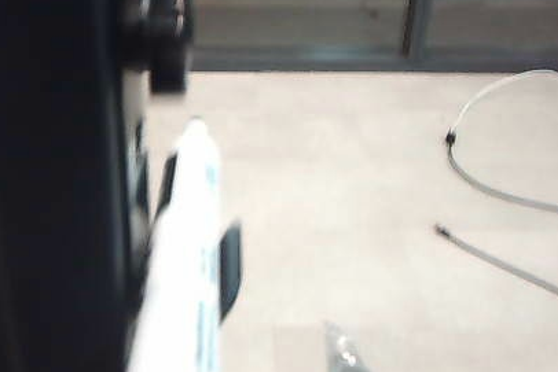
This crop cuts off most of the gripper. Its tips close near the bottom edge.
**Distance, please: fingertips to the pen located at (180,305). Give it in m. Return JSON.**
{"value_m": 0.013}

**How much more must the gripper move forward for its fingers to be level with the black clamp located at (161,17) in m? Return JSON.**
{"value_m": 0.025}

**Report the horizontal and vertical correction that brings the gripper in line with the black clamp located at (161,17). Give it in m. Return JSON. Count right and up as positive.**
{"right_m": 0.001, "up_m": 0.047}

